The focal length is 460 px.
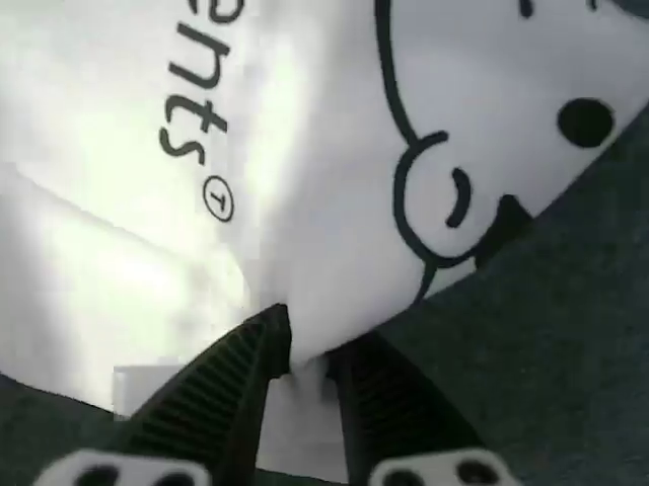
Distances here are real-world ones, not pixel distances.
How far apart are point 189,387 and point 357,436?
44mm

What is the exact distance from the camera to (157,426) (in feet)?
0.34

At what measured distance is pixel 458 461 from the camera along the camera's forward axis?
0.09 m

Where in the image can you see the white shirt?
(335,203)

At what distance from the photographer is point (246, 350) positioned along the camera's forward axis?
0.440ft

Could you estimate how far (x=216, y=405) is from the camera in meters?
0.11

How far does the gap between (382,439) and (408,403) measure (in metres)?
0.01

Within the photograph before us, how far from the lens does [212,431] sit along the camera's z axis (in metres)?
0.10

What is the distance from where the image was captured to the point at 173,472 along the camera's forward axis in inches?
2.99

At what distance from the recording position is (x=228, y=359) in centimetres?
12.9

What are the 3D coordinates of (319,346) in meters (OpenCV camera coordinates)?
(-0.005, 0.035, 0.155)

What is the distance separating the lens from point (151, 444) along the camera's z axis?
0.10 meters

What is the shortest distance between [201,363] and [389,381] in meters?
0.05

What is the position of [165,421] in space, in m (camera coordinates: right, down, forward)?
(-0.039, 0.041, 0.106)
